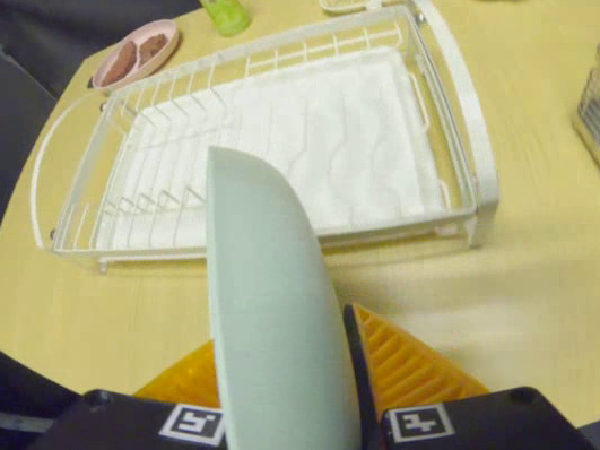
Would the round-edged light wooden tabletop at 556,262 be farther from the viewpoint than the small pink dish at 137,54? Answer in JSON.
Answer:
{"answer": false}
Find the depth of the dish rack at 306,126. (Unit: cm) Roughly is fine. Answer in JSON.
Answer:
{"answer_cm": 36}
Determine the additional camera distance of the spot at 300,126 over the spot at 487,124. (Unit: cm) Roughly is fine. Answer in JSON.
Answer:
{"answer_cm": 7}
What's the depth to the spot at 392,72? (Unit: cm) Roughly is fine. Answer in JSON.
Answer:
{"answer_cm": 36}
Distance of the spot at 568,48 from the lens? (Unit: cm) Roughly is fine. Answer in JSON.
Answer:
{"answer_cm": 30}
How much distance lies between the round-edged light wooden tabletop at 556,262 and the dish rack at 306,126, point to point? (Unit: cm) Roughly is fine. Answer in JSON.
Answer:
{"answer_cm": 27}
